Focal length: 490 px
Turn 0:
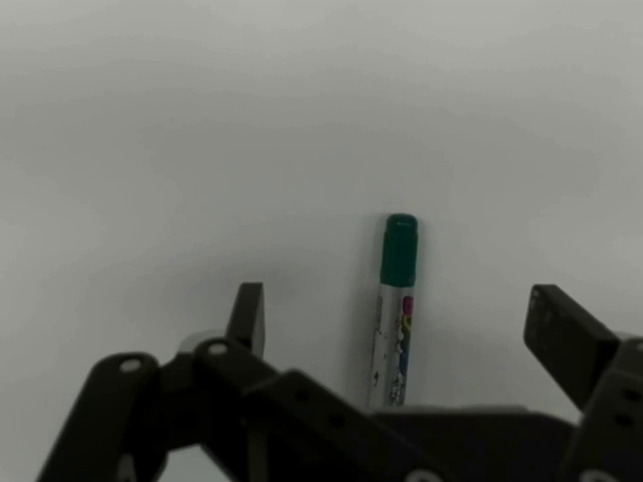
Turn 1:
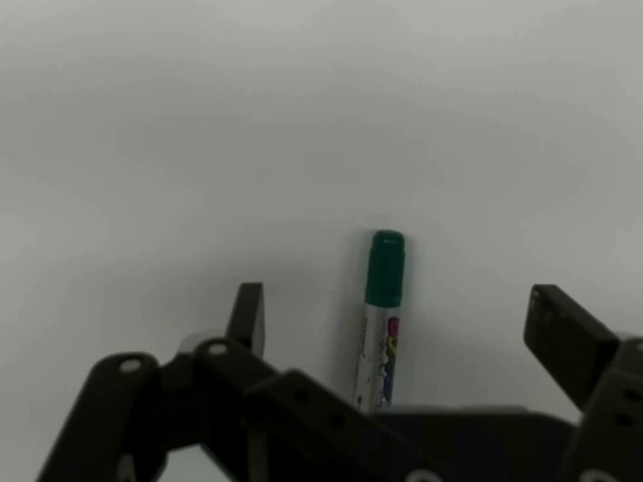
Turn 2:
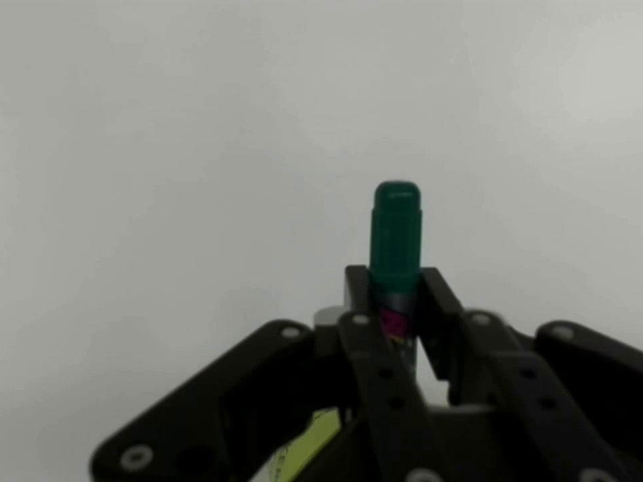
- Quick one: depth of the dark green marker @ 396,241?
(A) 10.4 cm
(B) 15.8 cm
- B
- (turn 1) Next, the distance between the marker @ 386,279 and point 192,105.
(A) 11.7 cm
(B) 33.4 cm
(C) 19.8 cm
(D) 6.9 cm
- A
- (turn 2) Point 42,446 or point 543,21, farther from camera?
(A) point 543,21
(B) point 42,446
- A
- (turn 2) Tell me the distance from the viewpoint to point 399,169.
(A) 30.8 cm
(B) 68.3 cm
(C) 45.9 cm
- A
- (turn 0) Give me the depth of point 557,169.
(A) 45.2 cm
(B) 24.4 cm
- B
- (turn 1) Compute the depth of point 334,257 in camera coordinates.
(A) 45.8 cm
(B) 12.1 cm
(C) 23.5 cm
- C
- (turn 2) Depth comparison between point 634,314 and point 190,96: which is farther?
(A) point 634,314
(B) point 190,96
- A
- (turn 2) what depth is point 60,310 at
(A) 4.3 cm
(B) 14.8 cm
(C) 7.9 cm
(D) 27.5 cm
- D
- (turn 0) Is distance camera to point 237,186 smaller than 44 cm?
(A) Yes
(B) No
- A
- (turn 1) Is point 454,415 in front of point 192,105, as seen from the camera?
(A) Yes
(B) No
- A
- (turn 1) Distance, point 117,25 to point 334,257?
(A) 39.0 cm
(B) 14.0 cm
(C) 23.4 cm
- B
